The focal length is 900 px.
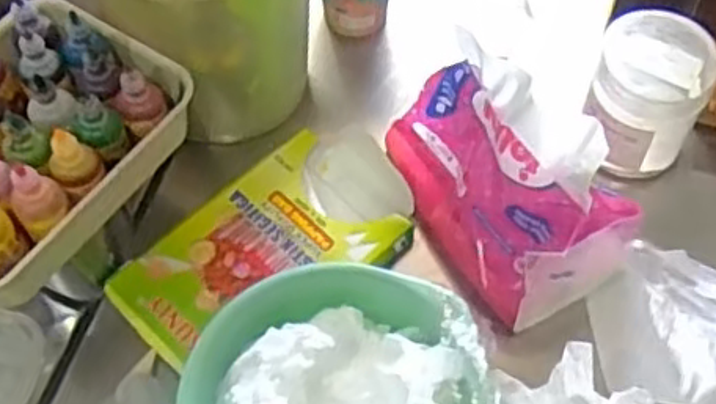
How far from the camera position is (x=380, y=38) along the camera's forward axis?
0.78 meters

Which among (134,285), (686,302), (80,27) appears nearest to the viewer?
(686,302)

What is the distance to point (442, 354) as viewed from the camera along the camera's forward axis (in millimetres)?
574

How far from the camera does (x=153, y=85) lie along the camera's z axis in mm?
592

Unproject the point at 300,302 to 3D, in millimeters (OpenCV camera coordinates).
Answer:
(-37, 67, 599)

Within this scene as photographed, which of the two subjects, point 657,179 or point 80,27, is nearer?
point 80,27

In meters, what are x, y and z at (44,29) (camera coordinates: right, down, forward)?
(-0.204, -0.113, 0.618)

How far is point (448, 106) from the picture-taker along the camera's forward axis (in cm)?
66.2

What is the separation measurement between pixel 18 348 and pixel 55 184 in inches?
5.20

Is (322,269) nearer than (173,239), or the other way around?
(322,269)

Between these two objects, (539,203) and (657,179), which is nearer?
(539,203)

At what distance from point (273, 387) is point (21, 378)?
0.17 m

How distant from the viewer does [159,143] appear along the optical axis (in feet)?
1.97

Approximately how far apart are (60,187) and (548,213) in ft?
1.01

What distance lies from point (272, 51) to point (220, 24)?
0.07m

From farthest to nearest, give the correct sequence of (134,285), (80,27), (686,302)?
(134,285), (80,27), (686,302)

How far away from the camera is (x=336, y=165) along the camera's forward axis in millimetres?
717

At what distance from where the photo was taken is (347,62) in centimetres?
78.2

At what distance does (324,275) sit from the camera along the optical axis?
0.60m

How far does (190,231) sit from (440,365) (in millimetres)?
220

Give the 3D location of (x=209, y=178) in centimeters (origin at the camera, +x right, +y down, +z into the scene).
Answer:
(-11.7, -1.8, 73.5)

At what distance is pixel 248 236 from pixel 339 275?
0.334 ft

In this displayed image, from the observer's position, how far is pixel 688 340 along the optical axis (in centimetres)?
31.6
